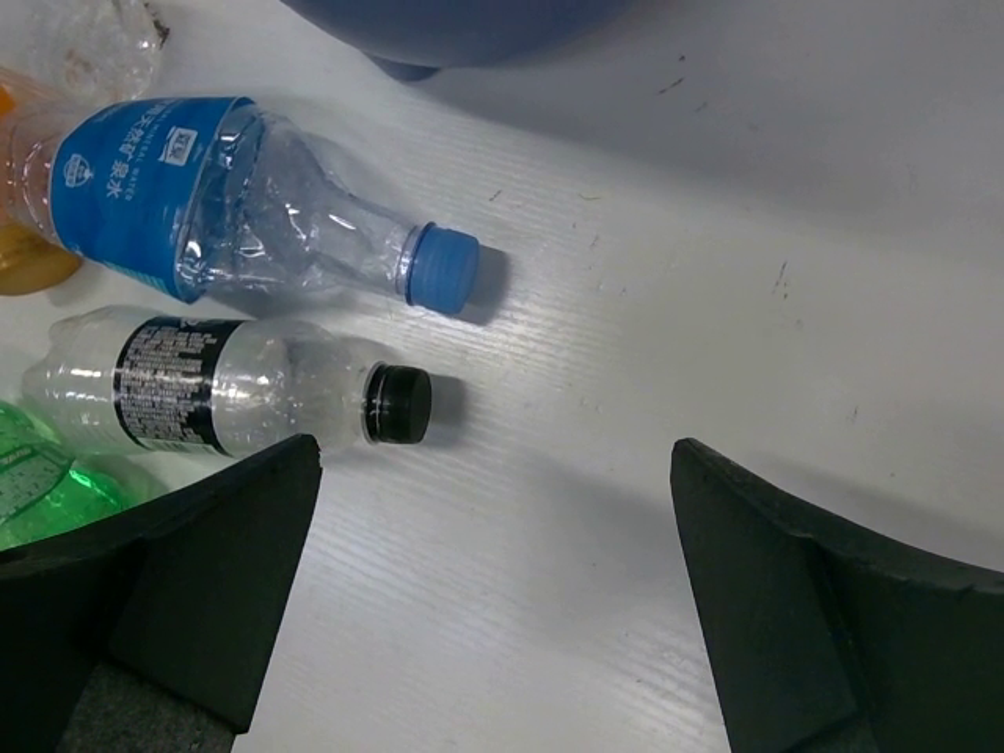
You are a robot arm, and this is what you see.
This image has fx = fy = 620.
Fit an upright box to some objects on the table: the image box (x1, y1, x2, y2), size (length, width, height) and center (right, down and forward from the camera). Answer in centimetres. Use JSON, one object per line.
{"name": "clear bottle black cap", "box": [364, 364, 433, 444], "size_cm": [2.8, 1.8, 3.6], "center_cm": [-3.6, 1.1, 24.3]}

